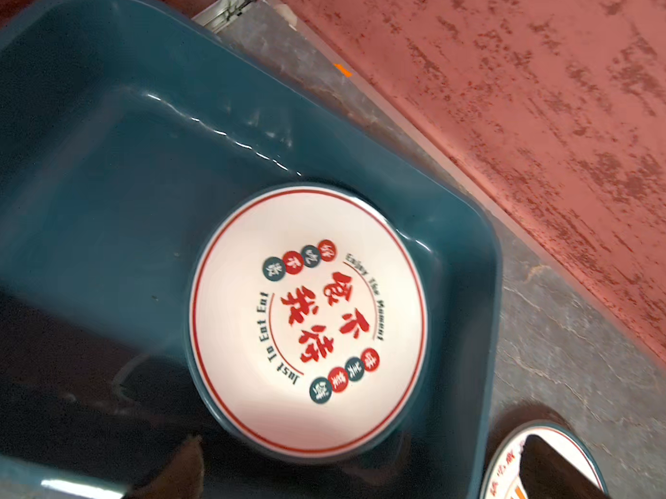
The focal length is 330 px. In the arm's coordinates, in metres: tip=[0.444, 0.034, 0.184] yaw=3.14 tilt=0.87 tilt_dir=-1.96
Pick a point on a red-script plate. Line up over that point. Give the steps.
Red-script plate: pixel (308, 323)
Going straight down, the gripper lands at: (269, 416)
Offset right in the picture: about 0.027 m
Offset up in the picture: about 0.063 m
Picture right, in the arm's axes = (cos(yaw), sin(yaw)) = (cos(3.14), sin(3.14)) = (-1.000, 0.002)
Picture up, in the arm's axes = (-sin(yaw), cos(yaw)) = (-0.002, -1.000)
Move = offset right * picture right + offset up * picture up = 0.027 * (-1.000, 0.002) + 0.063 * (-0.002, -1.000) = (-0.027, -0.063) m
New position = tip + move = (0.444, 0.034) + (-0.027, -0.063) = (0.417, -0.029) m
Distance to move = sqrt((-0.027)^2 + (-0.063)^2) = 0.069 m
Lined up before moving (within 0.02 m)? 0.069 >= 0.02, so no
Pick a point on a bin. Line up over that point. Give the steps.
Bin: pixel (53, 194)
Going straight down, the gripper lands at: (269, 416)
Offset right in the picture: about -0.150 m
Offset up in the picture: about 0.134 m
Picture right, in the arm's axes = (cos(yaw), sin(yaw)) = (cos(3.14), sin(3.14)) = (-1.000, 0.002)
Picture up, in the arm's axes = (-sin(yaw), cos(yaw)) = (-0.002, -1.000)
Move = offset right * picture right + offset up * picture up = -0.150 * (-1.000, 0.002) + 0.134 * (-0.002, -1.000) = (0.150, -0.134) m
New position = tip + move = (0.444, 0.034) + (0.150, -0.134) = (0.594, -0.100) m
Distance to move = sqrt(0.150^2 + (-0.134)^2) = 0.201 m
Lined up before moving (within 0.02 m)? 0.201 >= 0.02, so no
